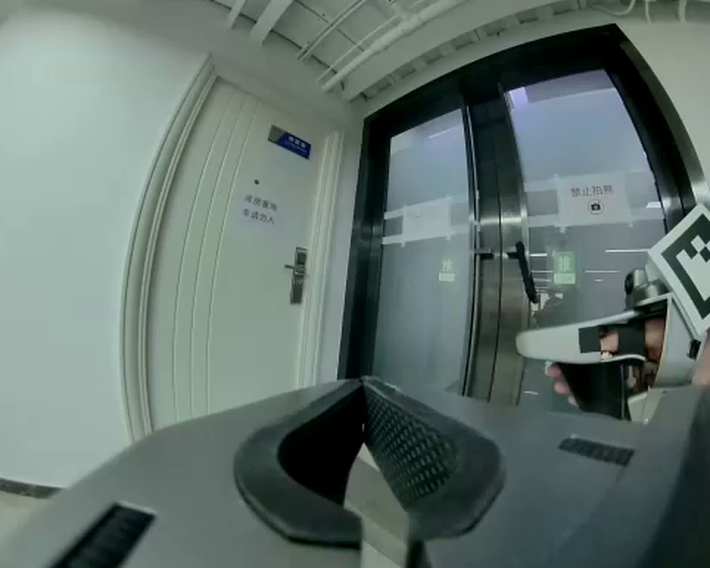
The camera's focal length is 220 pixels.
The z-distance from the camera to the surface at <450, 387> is 1.171 m.
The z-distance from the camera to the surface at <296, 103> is 1.325 m.
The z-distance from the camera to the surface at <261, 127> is 1.191 m.
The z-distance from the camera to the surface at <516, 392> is 0.889 m.
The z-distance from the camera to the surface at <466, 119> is 1.151 m.
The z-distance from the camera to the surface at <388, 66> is 1.295 m.
